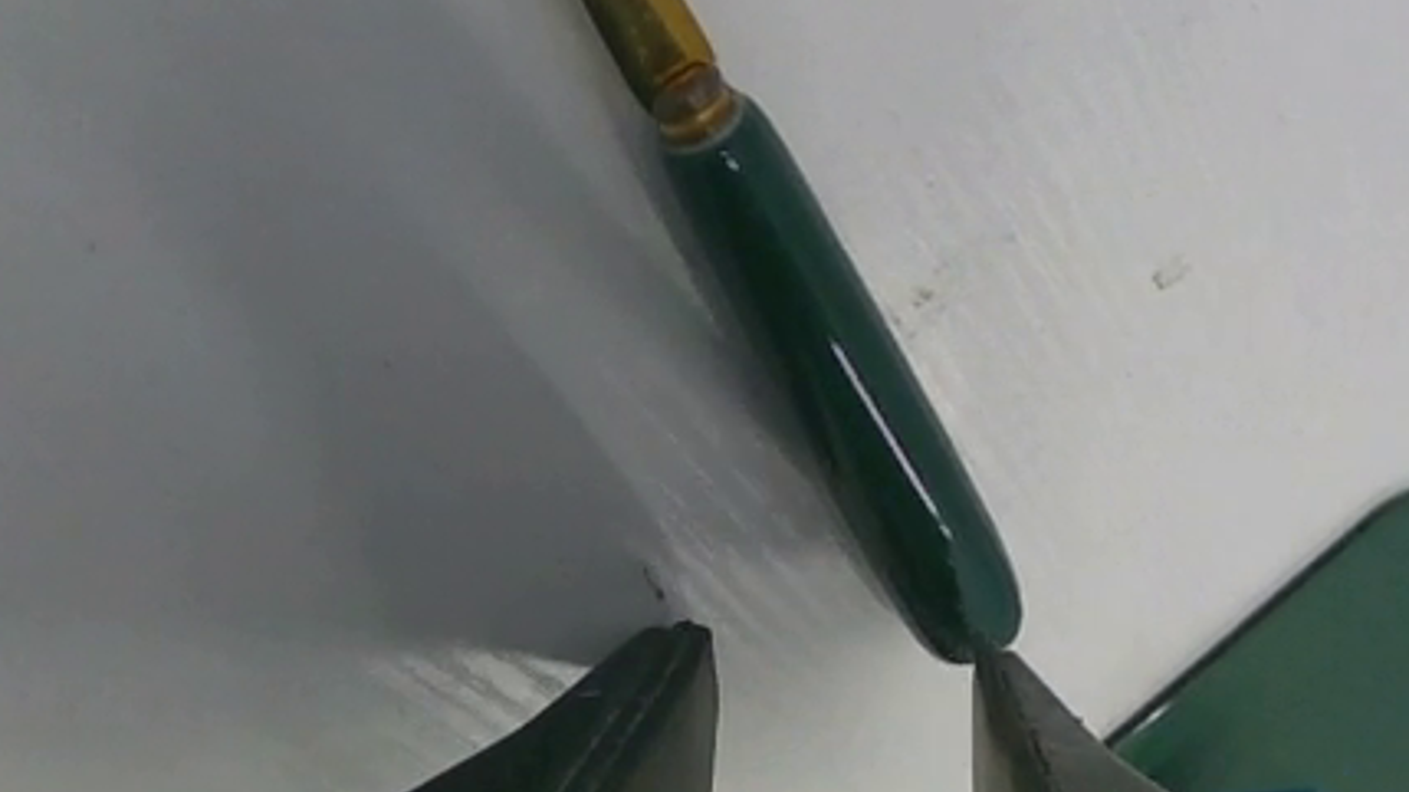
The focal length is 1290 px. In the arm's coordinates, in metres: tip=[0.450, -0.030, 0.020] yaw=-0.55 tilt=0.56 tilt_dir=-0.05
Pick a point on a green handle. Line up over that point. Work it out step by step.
Green handle: at (894, 471)
Spot straight below the gripper: (807, 614)
Gap right in the image: about 0.007 m
Gap up in the image: about 0.024 m
Image right, in the arm's axes = (cos(yaw), sin(yaw)) = (cos(-0.55), sin(-0.55)) = (0.853, -0.523)
Image up, in the arm's axes = (-sin(yaw), cos(yaw)) = (0.523, 0.853)
Move = gap right * image right + gap up * image up = 0.007 * (0.853, -0.523) + 0.024 * (0.523, 0.853) = (0.019, 0.017) m
Target = tip + move = (0.450, -0.030) + (0.019, 0.017) = (0.469, -0.013) m
Distance to move = sqrt(0.019^2 + 0.017^2) = 0.025 m
Lined up before the move (within 0.02 m)? 0.025 >= 0.02, so no
